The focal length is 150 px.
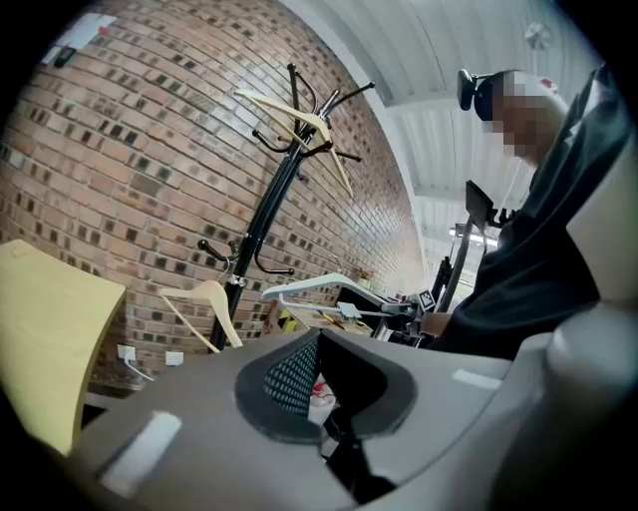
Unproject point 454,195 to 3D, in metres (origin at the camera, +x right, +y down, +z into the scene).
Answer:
(2.126, -0.939, 1.797)

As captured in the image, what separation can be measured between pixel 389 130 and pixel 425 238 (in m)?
3.098

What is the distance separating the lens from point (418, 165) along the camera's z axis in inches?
70.22

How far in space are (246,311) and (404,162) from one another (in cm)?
227.0

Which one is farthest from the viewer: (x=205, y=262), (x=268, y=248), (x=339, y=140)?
(x=339, y=140)

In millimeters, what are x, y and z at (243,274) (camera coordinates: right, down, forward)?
(-202, 54, 380)

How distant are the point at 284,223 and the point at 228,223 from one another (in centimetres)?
27.2

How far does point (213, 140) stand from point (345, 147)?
796 millimetres

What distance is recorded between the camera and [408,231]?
7.471ft

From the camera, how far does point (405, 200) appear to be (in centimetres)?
186.7

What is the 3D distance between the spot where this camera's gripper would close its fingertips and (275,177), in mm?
397

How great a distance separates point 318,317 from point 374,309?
0.487 metres

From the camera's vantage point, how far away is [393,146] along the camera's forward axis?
51.83 inches

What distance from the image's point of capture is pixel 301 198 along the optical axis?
77.4 centimetres

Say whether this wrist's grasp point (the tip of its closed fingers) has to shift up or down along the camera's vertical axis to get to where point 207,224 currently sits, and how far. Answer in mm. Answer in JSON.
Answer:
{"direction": "up", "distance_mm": 174}

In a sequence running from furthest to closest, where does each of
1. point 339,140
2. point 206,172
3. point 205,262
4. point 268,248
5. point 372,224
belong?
point 372,224
point 339,140
point 268,248
point 205,262
point 206,172

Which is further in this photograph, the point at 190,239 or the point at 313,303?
the point at 313,303

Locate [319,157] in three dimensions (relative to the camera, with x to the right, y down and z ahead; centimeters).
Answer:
(0.5, -55.9, 77.1)

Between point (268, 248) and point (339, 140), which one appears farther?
point (339, 140)

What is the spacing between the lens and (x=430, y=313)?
16.49 inches

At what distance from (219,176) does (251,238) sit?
356 millimetres

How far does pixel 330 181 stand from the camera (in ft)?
2.877

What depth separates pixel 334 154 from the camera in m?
0.418

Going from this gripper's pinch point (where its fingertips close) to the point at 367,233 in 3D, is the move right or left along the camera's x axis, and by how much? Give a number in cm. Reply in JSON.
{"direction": "right", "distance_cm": 44.0}

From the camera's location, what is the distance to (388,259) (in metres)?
1.910

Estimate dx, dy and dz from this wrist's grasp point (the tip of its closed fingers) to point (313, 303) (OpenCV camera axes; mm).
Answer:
(-46, 309, 968)

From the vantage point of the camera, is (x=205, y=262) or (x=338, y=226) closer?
(x=205, y=262)
